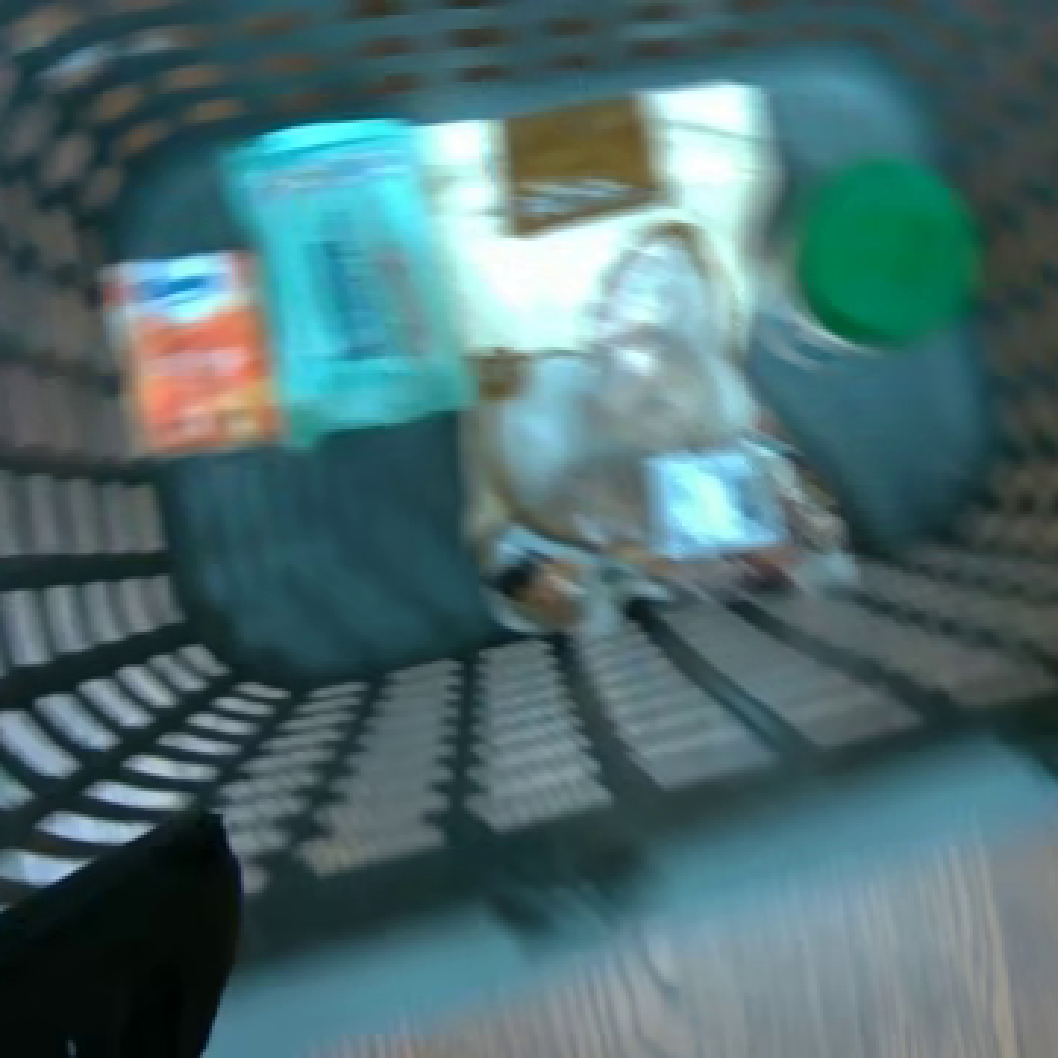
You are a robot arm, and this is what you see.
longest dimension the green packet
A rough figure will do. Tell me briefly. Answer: About 124 mm, I think.
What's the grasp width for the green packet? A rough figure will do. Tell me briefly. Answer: Looks like 66 mm.
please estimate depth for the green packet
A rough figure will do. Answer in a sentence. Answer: That's 377 mm.
